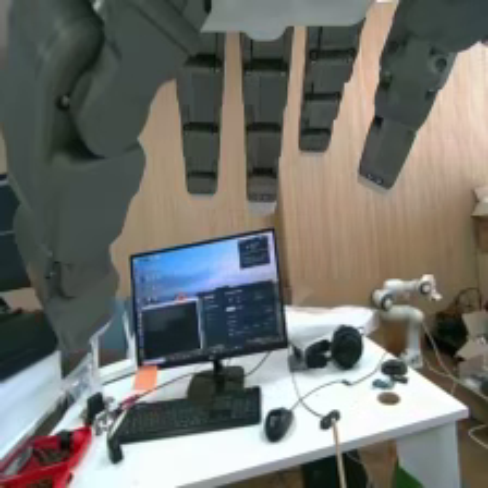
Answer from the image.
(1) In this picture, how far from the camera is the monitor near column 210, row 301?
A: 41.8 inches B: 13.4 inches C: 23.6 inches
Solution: A
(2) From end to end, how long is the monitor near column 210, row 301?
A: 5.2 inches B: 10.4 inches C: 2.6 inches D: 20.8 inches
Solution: D
